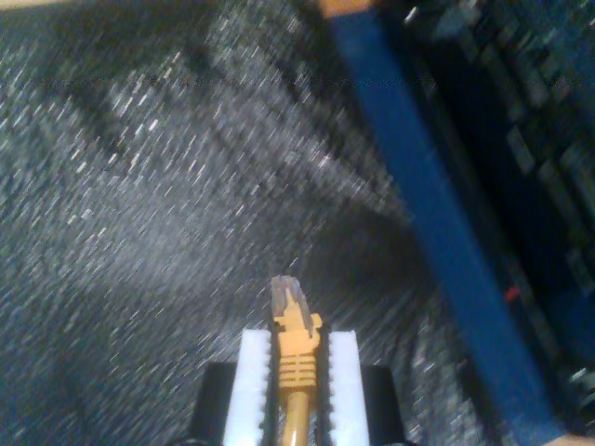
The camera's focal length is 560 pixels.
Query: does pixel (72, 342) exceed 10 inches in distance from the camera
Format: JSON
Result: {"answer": true}
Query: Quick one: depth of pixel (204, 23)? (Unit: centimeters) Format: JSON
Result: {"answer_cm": 52.5}
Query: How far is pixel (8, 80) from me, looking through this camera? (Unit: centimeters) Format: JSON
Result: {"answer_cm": 47.9}
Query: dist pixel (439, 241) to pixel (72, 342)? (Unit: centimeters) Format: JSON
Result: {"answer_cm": 32.4}
